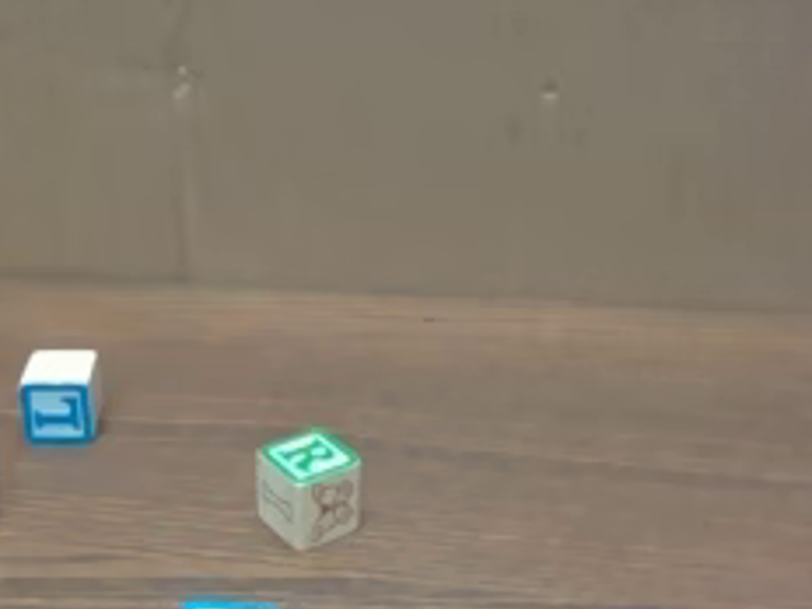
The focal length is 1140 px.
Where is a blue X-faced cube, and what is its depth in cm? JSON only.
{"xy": [64, 369], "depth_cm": 49.3}
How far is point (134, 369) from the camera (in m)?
0.56
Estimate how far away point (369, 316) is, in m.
0.61
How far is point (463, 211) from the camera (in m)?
0.60
